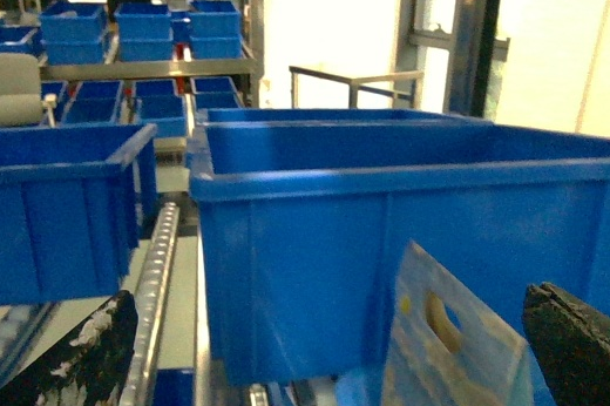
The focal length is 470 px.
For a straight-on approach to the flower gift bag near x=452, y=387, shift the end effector 0.070 metres to the right and 0.124 metres down.
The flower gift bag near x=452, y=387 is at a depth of 0.226 metres.
